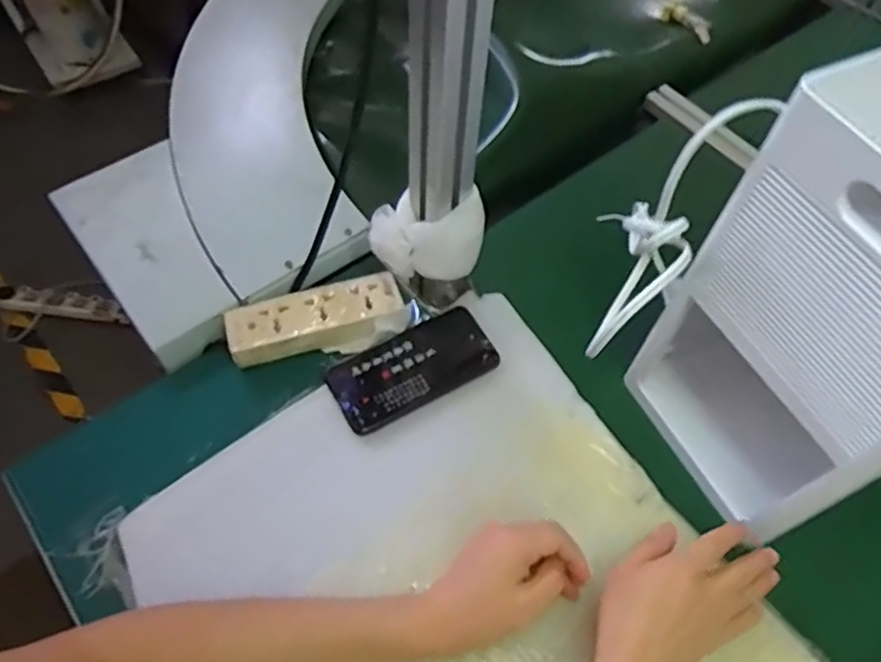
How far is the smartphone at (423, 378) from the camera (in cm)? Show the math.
Opposite edges: (339, 406), (483, 331)
Real span parallel to the image plane ≈ 15.4 cm
Span in the image = √((483 - 339)² + (406 - 331)²) = 162 px
Focal length ≈ 670 px
Depth = focal length · real span / span in the image = 670 · 15.4 / 162 = 63.7 cm
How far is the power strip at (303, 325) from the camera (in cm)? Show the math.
Opposite edges: (226, 341), (403, 300)
Real span parallel to the image plane ≈ 17.8 cm
Span in the image = √((403 - 226)² + (341 - 300)²) = 182 px
Depth = focal length · real span / span in the image = 670 · 17.8 / 182 = 65.5 cm
